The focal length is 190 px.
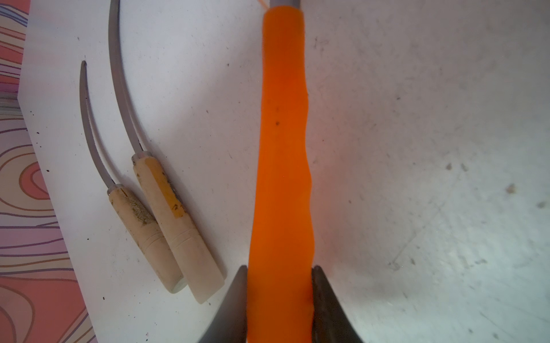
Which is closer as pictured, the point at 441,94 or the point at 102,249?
the point at 441,94

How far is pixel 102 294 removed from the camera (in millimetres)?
311

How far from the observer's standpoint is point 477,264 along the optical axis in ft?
0.267

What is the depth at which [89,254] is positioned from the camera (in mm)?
318

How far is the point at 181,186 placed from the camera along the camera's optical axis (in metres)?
0.174

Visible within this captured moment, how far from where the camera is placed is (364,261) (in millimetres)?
104

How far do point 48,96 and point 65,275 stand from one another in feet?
1.131

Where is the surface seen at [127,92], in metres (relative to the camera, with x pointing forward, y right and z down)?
(0.197, -0.153, -0.074)

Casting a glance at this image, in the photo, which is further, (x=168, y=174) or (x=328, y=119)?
(x=168, y=174)

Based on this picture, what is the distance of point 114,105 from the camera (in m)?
0.213

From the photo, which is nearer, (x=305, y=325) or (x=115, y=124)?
(x=305, y=325)

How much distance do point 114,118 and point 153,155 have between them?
0.257 feet

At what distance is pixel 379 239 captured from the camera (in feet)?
0.324

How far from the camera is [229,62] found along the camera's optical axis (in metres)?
0.130

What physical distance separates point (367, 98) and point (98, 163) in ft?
1.029

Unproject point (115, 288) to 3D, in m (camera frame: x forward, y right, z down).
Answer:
(0.278, -0.233, 0.163)

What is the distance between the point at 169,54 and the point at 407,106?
6.92 inches
